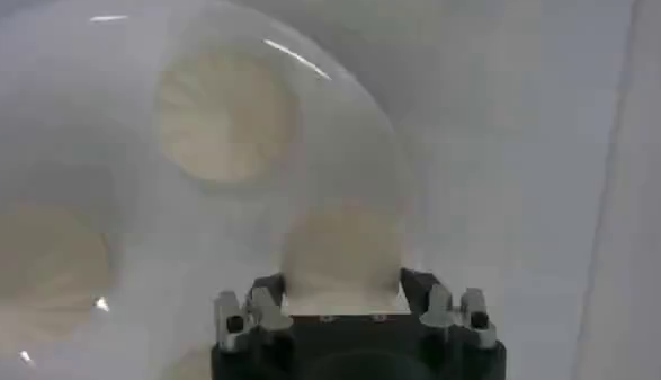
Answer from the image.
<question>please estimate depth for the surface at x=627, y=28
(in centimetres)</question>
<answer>about 33.8 centimetres</answer>
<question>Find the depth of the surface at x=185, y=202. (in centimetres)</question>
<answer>about 22.9 centimetres</answer>
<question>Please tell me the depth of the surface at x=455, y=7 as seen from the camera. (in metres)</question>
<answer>about 0.285 metres</answer>
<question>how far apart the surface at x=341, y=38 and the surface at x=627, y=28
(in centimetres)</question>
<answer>about 28.0 centimetres</answer>
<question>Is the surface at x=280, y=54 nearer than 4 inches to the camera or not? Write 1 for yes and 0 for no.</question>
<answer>0</answer>
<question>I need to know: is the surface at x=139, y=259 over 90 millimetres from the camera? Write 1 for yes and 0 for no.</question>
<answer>1</answer>
